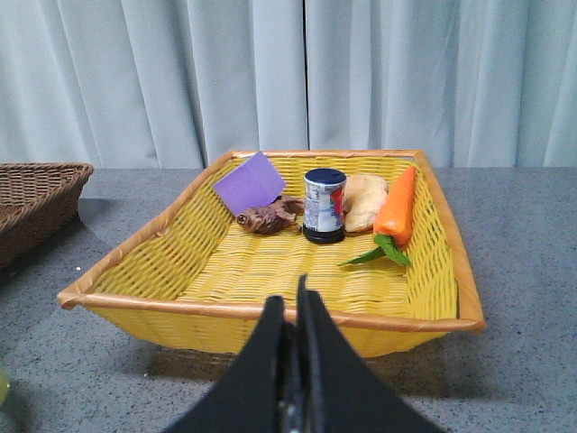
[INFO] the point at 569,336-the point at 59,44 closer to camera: The point at 569,336
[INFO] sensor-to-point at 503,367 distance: 34.3cm
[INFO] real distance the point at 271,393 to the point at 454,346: 33.8cm
